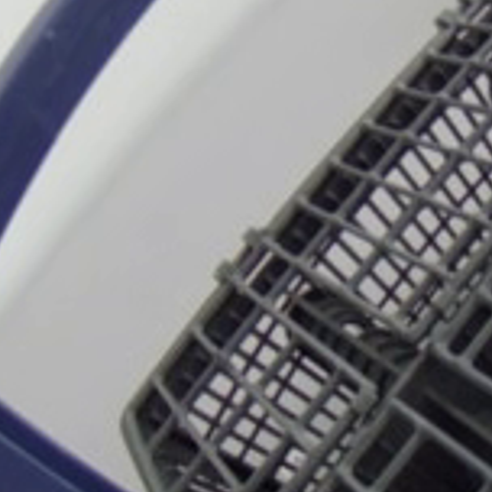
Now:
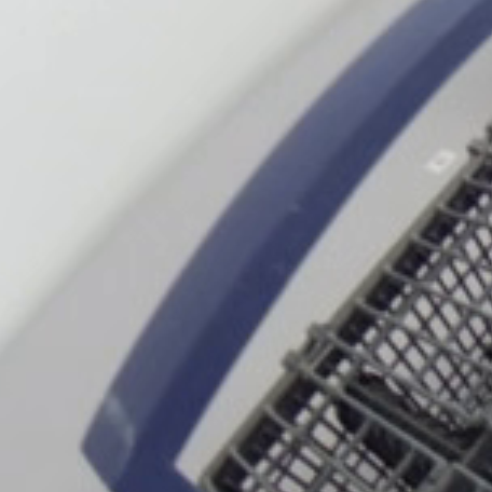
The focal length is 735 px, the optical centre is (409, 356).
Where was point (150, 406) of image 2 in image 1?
out of view
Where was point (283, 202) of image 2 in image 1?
[41, 30]
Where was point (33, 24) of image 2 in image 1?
out of view
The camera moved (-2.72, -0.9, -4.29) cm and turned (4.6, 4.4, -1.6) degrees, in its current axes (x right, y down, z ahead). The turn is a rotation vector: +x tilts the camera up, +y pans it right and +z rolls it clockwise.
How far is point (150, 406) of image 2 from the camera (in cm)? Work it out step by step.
In image 1: out of view, so can't triangulate
Depth by eye ≈ 11.1 cm
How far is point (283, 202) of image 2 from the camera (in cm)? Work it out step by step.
In image 1: (41, 30)
Lens distortion: too large to triangulate
Depth by eye ≈ 11.4 cm
